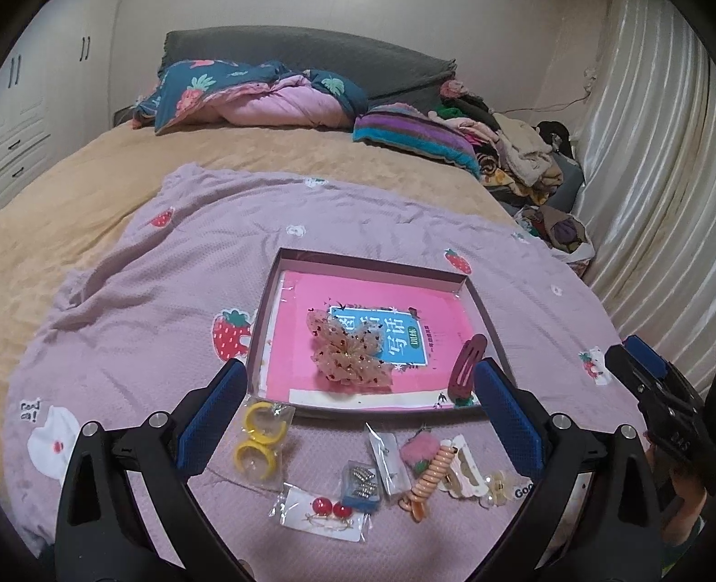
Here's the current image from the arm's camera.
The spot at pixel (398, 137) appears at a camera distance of 1.058 metres.
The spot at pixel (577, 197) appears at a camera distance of 1.460 metres.
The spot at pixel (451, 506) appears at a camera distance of 0.211 metres.
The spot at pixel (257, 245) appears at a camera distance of 0.415 metres.
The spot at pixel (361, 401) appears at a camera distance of 0.283 metres.
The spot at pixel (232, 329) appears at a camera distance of 0.304 metres.
